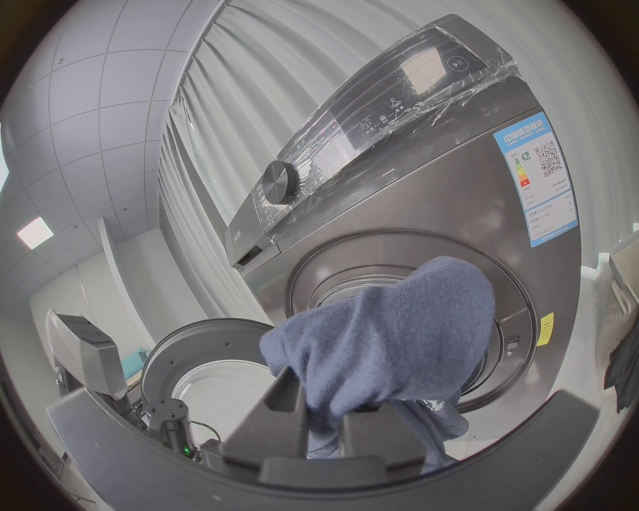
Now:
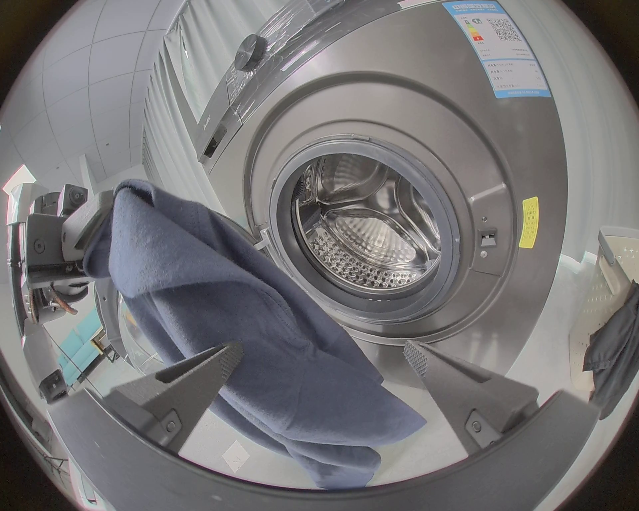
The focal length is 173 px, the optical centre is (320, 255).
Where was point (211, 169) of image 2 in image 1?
[246, 275]
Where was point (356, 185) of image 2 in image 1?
hidden
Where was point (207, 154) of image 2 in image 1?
[241, 263]
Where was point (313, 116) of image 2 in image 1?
[354, 258]
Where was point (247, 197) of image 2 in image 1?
[288, 308]
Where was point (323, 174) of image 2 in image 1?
hidden
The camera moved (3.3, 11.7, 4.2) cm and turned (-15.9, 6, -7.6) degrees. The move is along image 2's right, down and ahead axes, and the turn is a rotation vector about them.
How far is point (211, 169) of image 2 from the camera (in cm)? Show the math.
Same point in image 1: (246, 275)
Lens distortion: too large to triangulate
Depth ≈ 33.0 cm
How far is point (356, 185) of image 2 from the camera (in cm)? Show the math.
Same point in image 1: hidden, so can't triangulate
Depth ≈ 49.0 cm
